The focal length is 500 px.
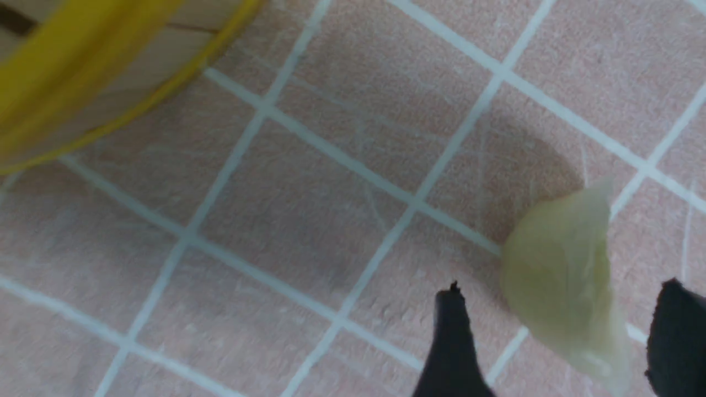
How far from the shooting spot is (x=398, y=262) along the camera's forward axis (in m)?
0.152

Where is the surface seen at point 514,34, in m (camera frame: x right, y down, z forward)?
(0.042, -0.048, 0.139)

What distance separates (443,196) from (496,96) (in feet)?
0.105

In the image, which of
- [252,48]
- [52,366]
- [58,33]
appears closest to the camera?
[58,33]

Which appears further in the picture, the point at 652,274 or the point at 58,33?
the point at 652,274

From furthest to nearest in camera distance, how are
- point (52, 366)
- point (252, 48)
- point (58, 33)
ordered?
point (52, 366)
point (252, 48)
point (58, 33)

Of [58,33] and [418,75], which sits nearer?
[58,33]

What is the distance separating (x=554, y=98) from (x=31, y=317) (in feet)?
0.559

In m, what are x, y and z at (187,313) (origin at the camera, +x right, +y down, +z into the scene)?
(-0.055, 0.033, 0.155)

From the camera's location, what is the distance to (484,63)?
14.0cm

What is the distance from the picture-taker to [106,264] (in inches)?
5.97

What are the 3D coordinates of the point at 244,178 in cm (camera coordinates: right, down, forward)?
(-3.5, -0.9, 14.6)

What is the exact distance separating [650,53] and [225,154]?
0.123m

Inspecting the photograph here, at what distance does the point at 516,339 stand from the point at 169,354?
11.0cm

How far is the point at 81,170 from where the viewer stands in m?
0.145

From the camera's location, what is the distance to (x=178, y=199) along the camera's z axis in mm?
147

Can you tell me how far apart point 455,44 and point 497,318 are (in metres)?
0.084

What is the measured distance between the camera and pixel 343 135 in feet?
0.473

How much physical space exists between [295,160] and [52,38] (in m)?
0.075

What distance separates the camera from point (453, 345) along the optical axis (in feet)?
0.297

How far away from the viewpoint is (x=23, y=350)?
0.517ft

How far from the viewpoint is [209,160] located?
145mm
